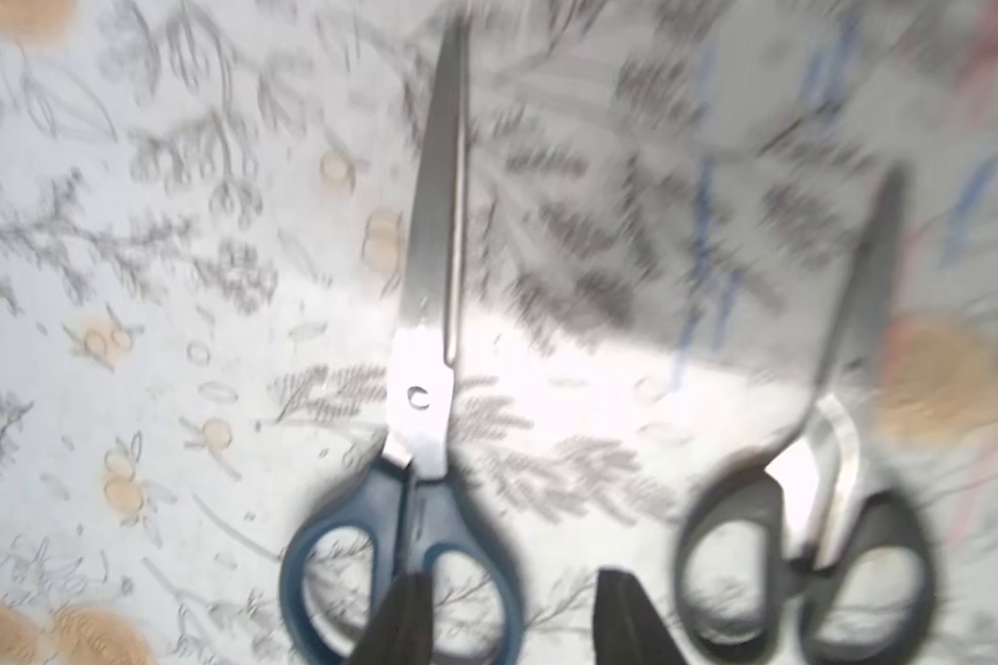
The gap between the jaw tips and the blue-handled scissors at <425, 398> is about 6.4 cm.
